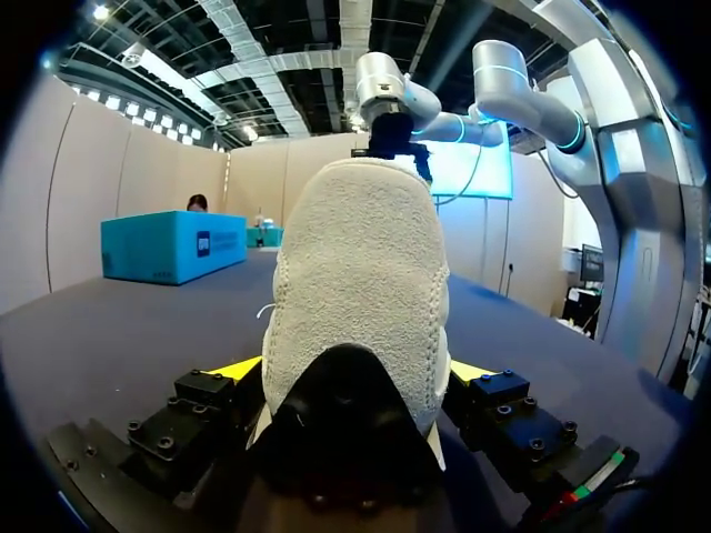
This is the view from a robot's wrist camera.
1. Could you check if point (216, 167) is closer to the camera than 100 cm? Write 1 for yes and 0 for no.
0
